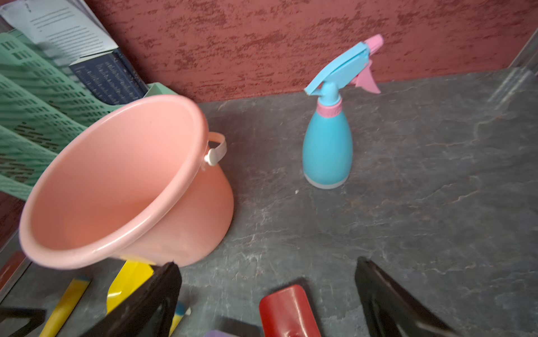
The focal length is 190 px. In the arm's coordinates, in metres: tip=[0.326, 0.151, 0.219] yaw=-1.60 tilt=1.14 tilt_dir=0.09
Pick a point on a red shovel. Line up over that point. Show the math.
Red shovel: at (286, 314)
Spot straight below the gripper: (303, 304)
Gap right in the picture ~ -0.023 m
Gap up in the picture ~ -0.010 m
Picture right, in the arm's axes = (cos(yaw), sin(yaw)) = (cos(-1.60), sin(-1.60)) = (-0.029, -1.000)
Picture up, in the arm's axes = (-sin(yaw), cos(yaw)) = (1.000, -0.029)
Move = gap right * picture right + gap up * picture up = -0.023 * (-0.029, -1.000) + (-0.010) * (1.000, -0.029) = (-0.009, 0.023) m
New position = tip + move = (0.326, 0.151) + (-0.009, 0.023) = (0.317, 0.174) m
Length of the move = sqrt((-0.009)**2 + 0.023**2) = 0.025 m
Lined up already (within 0.02 m)? 0.025 >= 0.02, so no
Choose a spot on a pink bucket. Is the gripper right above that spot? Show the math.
Pink bucket: at (131, 194)
Spot straight below the gripper: (303, 304)
Gap right in the picture ~ -0.255 m
Gap up in the picture ~ 0.134 m
Picture right, in the arm's axes = (cos(yaw), sin(yaw)) = (cos(-1.60), sin(-1.60)) = (-0.029, -1.000)
Picture up, in the arm's axes = (-sin(yaw), cos(yaw)) = (1.000, -0.029)
Move = gap right * picture right + gap up * picture up = -0.255 * (-0.029, -1.000) + 0.134 * (1.000, -0.029) = (0.141, 0.251) m
New position = tip + move = (0.326, 0.151) + (0.141, 0.251) = (0.467, 0.402) m
Length of the move = sqrt(0.141**2 + 0.251**2) = 0.288 m
Lined up (within 0.02 m)? 0.288 >= 0.02, so no
